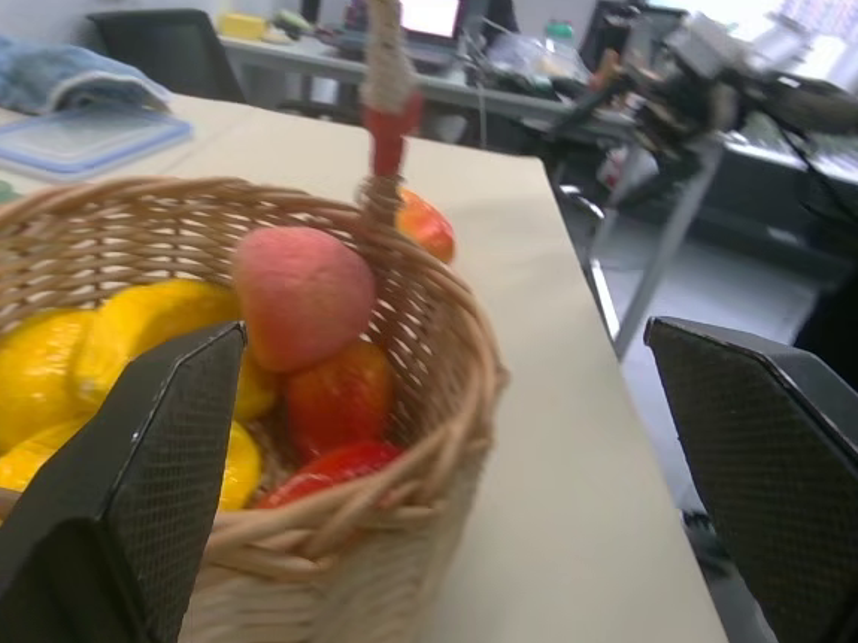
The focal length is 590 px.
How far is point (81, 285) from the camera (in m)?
0.266
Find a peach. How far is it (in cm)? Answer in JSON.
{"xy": [306, 290], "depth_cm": 24.0}
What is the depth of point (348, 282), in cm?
25.1
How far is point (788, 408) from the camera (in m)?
0.068
